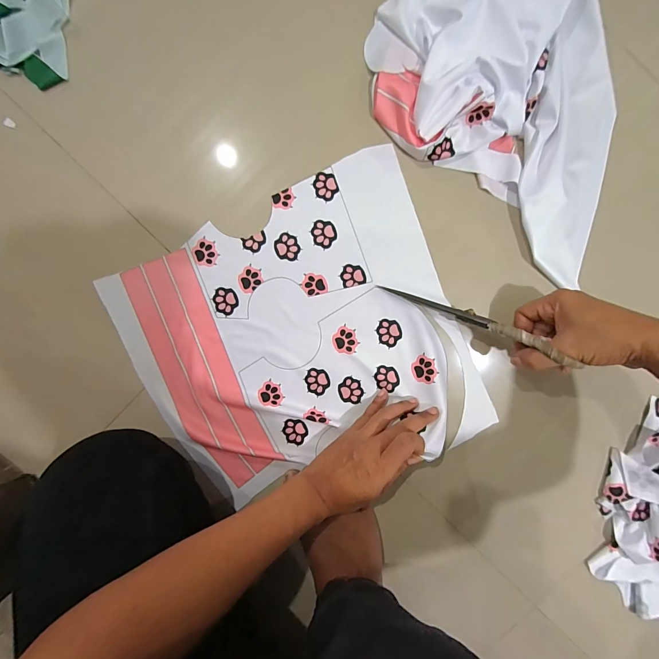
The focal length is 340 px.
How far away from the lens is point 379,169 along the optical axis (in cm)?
44.5

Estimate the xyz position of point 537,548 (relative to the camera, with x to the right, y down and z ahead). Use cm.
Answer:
(29.0, 30.6, 47.4)

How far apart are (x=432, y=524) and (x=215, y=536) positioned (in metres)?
0.300

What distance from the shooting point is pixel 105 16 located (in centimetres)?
43.6

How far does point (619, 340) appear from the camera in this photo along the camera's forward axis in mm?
331

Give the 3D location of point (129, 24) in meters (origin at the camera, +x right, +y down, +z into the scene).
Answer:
(-0.260, -0.397, 0.443)

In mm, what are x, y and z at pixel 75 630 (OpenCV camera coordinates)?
(-173, 205, 232)

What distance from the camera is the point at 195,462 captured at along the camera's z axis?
46.9 centimetres

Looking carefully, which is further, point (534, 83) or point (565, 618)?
point (565, 618)

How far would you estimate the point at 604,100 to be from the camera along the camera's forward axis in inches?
17.08

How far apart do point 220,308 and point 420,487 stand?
371mm

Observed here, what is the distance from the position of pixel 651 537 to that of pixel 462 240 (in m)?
0.458

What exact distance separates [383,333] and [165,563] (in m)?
0.333

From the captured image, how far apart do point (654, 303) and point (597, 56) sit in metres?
0.326

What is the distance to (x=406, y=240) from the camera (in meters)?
0.452

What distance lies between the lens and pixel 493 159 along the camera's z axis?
44.5 centimetres

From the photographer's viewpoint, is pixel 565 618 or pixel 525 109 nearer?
pixel 525 109

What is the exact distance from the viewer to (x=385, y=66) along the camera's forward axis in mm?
421

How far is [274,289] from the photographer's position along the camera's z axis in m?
0.456

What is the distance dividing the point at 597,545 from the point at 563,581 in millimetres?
71
